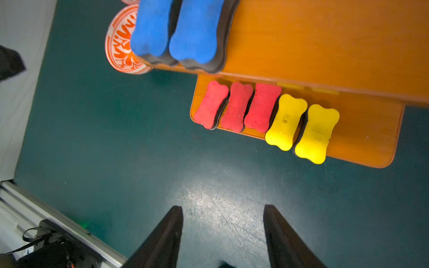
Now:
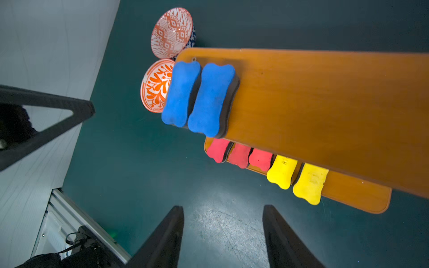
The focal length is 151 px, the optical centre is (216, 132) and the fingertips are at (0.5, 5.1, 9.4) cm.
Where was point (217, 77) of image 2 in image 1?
out of view
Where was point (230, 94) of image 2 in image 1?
[229, 6]
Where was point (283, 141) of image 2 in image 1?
[303, 66]
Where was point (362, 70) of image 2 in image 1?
out of view
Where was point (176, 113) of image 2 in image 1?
[152, 37]
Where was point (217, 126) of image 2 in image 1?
[213, 46]
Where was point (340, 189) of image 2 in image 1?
[344, 147]
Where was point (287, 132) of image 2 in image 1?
[309, 54]
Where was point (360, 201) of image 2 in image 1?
[364, 157]
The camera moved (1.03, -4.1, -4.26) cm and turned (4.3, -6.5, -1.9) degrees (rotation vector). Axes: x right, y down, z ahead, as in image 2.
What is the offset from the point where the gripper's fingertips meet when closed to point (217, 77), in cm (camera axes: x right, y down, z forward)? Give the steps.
Match in image 1: out of view, so can't triangulate
Estimated depth: about 15.8 cm
Right of the camera: about 0.2 cm
Down from the camera: about -5.4 cm
From the fingertips = (right, down, depth) - fingertips = (0.2, -5.4, 15.8) - (0.5, 5.1, 9.4) = (-0.3, -10.5, 6.4) cm
Between the fingers? no
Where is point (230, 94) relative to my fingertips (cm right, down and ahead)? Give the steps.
Match in image 1: (229, 6)
Lens distortion: small
With the camera's turn undone = (229, 6) rotated by (-4.3, 6.5, 1.9) degrees = (249, 23)
Disparity in y = 23 - 94 = -71 px
Pixels from centre = 23 - 132 = -109 px
Depth = (focal length * move down - pixels from centre * move ahead) / disparity = (151 * (-4.1) - (-109) * (-4.26)) / (-71) = (-619.1 - 464.34) / (-71) = -1083.44 / (-71) = 15.3 cm
Right of the camera: about 1.5 cm
Down from the camera: about -3.5 cm
From the fingertips = (right, down, depth) - fingertips = (1.5, -3.5, 15.3) - (0.5, 5.1, 9.4) = (1.0, -8.6, 5.9) cm
Between the fingers? no
